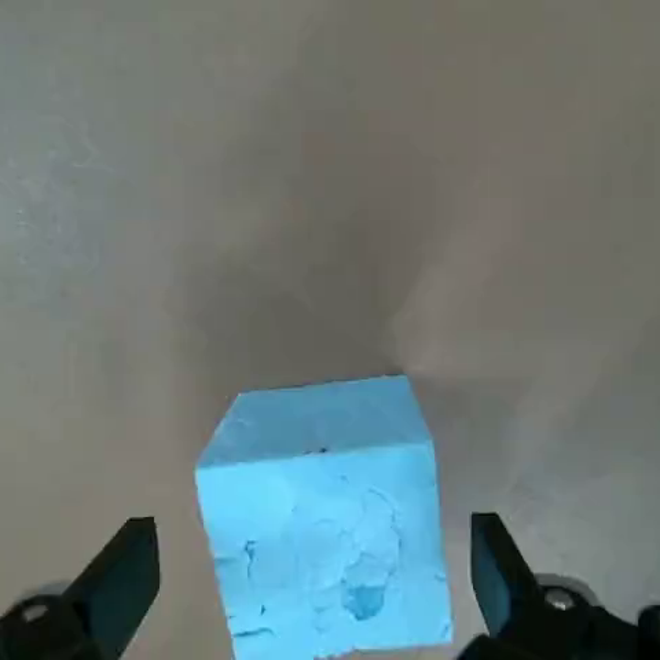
<question>What's the fingertip-to-target distance if the target is the blue block at column 327, row 549 (metres)?</question>
<answer>0.022 meters</answer>
